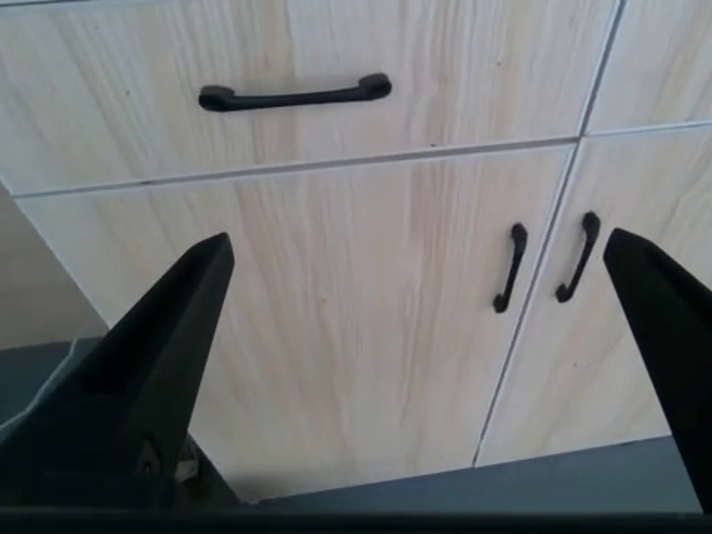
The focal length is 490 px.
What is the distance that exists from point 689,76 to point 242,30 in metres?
0.330

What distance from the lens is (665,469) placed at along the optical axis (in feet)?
2.849

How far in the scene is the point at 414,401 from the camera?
0.692 meters

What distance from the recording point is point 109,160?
371 mm

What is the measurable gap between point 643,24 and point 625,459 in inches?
33.27

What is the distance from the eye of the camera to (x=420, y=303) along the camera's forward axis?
52.7 cm

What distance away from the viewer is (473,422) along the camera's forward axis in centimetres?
76.7

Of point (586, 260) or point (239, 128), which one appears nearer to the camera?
point (239, 128)

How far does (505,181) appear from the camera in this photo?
419 mm

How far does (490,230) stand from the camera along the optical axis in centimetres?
45.7

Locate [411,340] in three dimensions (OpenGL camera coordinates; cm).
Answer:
(6.8, -8.9, -57.7)

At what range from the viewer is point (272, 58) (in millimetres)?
328

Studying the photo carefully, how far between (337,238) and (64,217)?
0.228 metres

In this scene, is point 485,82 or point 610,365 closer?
point 485,82

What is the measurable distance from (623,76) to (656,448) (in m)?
0.830

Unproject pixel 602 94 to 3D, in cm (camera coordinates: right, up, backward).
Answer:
(19.2, 13.4, -35.9)

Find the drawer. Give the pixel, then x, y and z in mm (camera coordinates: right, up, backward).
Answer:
(358, 141), at (2, 101, -389)
